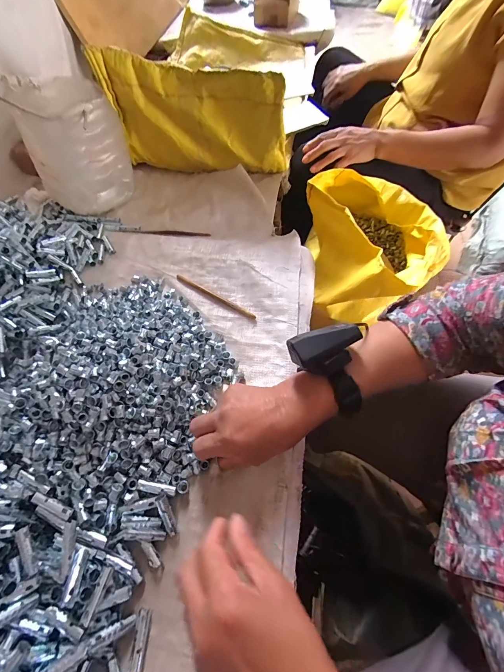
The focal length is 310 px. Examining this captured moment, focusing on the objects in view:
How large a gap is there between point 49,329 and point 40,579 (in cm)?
27.4

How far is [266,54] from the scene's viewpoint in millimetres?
821

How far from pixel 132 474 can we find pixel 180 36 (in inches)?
41.30

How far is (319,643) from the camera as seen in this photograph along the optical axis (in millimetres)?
214

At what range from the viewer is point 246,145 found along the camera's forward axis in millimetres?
529

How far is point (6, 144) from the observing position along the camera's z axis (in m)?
0.56

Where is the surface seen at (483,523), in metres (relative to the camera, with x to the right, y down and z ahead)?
(0.190, 0.153, 0.278)

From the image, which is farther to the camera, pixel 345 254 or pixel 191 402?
pixel 345 254

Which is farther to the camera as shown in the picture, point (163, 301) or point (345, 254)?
point (345, 254)

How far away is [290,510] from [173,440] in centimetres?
14.0

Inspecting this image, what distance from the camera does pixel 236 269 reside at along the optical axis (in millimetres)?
479

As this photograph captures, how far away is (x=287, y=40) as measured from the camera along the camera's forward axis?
83.6 cm

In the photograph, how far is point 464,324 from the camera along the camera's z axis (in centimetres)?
32.4

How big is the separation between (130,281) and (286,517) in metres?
0.38

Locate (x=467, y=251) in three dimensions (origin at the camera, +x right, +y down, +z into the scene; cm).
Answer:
(73.9, -29.9, 109.9)

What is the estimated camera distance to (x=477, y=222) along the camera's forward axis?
1168 mm

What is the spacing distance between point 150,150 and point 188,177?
85 millimetres

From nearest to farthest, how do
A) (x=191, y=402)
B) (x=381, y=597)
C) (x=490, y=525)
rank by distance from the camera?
(x=490, y=525)
(x=191, y=402)
(x=381, y=597)

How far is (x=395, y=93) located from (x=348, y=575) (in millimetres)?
1089

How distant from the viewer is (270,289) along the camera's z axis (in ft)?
1.49

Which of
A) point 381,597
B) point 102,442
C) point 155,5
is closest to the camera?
point 102,442

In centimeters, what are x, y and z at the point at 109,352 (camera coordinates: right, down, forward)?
(-16.5, 1.8, 34.6)
